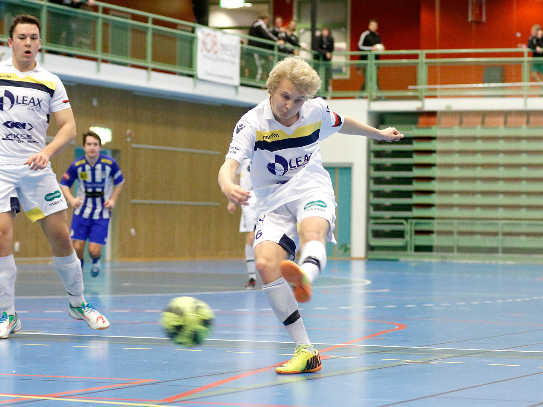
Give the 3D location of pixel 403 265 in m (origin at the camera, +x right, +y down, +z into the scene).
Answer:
(3.47, 1.62, 22.23)

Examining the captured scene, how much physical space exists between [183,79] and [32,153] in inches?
604

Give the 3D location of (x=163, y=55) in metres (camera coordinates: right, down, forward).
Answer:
(-2.68, -3.65, 20.92)

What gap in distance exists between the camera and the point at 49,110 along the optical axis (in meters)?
6.68

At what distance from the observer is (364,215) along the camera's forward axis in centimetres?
2630

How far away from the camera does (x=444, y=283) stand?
1441 centimetres

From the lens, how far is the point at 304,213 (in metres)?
5.13

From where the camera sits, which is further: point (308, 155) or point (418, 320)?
point (418, 320)

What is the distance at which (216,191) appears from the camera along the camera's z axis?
2459 centimetres

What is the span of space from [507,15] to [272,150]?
25014 millimetres

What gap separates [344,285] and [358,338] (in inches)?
266

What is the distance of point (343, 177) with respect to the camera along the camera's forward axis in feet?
86.4

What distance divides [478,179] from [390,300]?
51.9 feet

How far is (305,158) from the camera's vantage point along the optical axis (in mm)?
5334

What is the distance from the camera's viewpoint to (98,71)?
19.5 m

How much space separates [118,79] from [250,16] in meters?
12.2

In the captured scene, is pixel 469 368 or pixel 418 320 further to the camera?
pixel 418 320

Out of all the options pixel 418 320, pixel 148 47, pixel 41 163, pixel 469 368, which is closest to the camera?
pixel 469 368

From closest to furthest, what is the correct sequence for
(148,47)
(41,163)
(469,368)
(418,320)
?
(469,368), (41,163), (418,320), (148,47)

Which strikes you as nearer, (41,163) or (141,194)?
(41,163)

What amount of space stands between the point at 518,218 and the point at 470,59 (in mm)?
4966

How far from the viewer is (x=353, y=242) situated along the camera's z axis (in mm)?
26322

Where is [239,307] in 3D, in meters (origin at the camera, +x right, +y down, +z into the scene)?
(-0.35, 1.14, 9.32)
